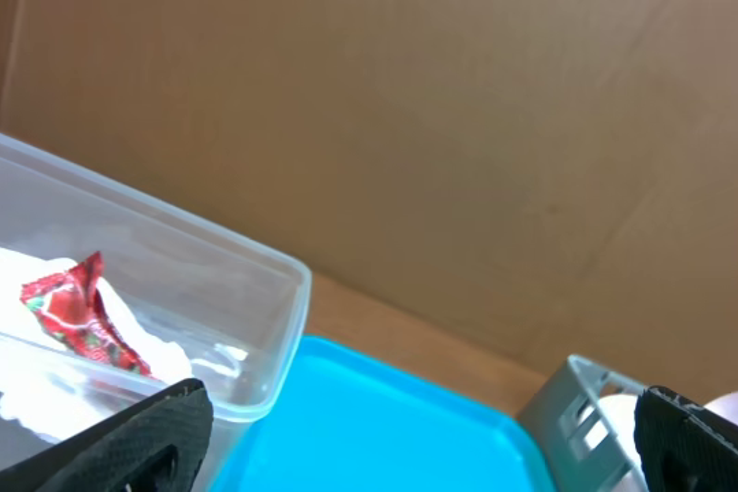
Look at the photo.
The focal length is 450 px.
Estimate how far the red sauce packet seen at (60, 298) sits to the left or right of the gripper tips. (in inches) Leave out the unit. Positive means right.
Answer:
-9.5
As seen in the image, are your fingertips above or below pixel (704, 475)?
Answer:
above
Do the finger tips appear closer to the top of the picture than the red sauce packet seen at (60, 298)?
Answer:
no
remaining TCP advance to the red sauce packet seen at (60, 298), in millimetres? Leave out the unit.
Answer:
174
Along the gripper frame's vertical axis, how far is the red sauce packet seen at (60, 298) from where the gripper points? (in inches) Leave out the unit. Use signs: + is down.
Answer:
3.4
